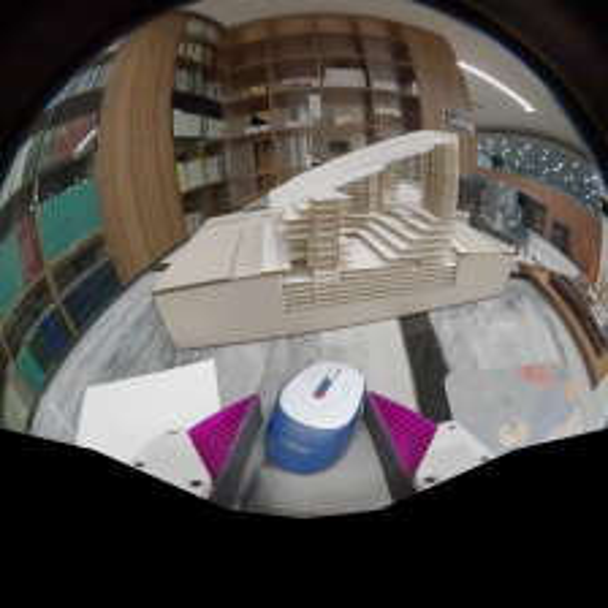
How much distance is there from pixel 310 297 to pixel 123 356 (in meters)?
0.276

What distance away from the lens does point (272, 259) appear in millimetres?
257

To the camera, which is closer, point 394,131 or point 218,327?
point 218,327

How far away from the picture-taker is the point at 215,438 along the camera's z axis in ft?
0.318

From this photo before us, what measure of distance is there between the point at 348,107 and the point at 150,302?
330.6 cm

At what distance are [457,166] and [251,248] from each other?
11.24 inches

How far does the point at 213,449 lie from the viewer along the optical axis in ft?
0.285

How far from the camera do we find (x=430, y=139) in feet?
0.668

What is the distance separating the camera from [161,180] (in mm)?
1283

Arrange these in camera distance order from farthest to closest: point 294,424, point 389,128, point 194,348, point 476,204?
point 389,128 → point 476,204 → point 194,348 → point 294,424

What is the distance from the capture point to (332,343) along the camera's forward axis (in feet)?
0.885

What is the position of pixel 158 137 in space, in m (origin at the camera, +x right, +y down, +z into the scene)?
(-1.031, -1.178, 1.098)

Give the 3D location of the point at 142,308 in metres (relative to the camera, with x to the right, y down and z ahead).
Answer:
(-0.298, 0.009, 0.363)

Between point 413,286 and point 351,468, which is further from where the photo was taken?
point 413,286

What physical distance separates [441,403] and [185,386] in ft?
0.851

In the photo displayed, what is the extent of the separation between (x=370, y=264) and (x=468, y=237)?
0.746ft

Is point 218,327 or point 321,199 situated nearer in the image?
point 321,199

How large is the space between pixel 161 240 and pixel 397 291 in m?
1.644

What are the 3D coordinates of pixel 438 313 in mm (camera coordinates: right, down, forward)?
(190, 14, 299)

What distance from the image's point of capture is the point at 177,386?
0.721ft

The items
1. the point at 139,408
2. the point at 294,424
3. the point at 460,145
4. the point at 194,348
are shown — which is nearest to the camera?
the point at 294,424

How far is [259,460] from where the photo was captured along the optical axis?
0.157 m

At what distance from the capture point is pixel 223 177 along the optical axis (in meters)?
2.238
